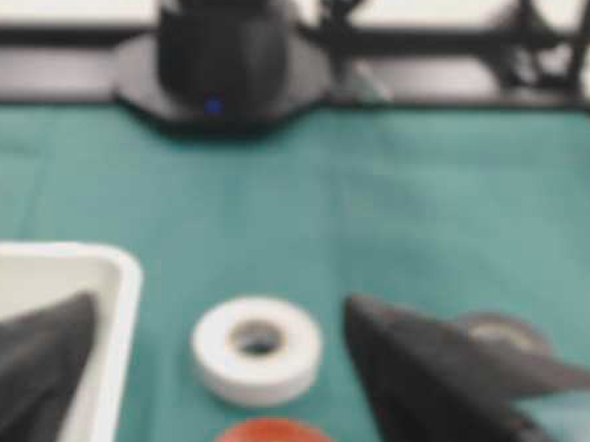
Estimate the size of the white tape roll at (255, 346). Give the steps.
Real size ≈ 7.5 cm
Edges: (193, 352), (320, 352)
Apparent size = 320 - 193 = 127 px
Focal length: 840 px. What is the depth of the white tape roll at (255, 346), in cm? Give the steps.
Distance from the camera = focal length * real size / apparent size = 840 * 7.5 / 127 = 49.6 cm
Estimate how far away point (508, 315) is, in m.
0.529
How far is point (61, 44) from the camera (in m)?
0.886
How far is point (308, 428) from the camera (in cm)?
45.5
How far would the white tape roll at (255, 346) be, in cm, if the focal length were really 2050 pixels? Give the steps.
Distance from the camera = focal length * real size / apparent size = 2050 * 7.5 / 127 = 121.1 cm
